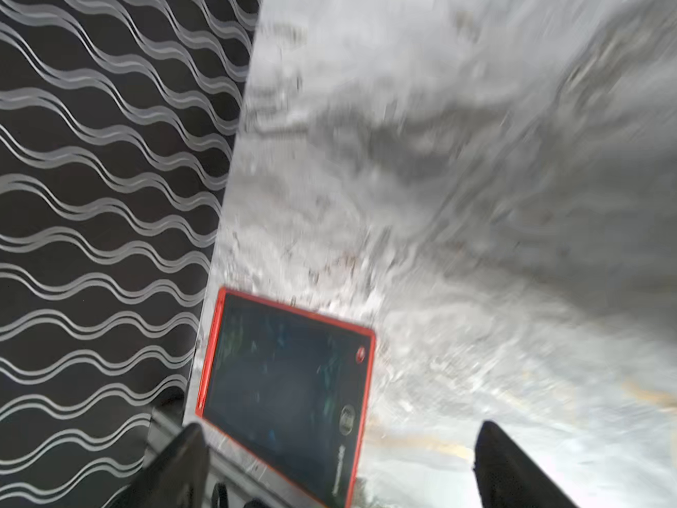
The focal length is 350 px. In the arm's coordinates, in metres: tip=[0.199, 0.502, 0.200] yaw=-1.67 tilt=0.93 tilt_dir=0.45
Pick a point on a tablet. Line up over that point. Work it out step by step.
Tablet: pixel (287, 362)
Where the gripper would land: (497, 396)
Offset right in the image ~ -0.197 m
Offset up in the image ~ 0.019 m
Image right, in the arm's axes = (cos(yaw), sin(yaw)) = (cos(-1.67), sin(-1.67)) = (-0.099, -0.995)
Image up, in the arm's axes = (-sin(yaw), cos(yaw)) = (0.995, -0.099)
Move = offset right * image right + offset up * image up = -0.197 * (-0.099, -0.995) + 0.019 * (0.995, -0.099) = (0.038, 0.194) m
Target = tip + move = (0.199, 0.502) + (0.038, 0.194) = (0.237, 0.696) m
Length of the move = sqrt(0.038**2 + 0.194**2) = 0.198 m
Lined up before moving (within 0.02 m)? 0.198 >= 0.02, so no
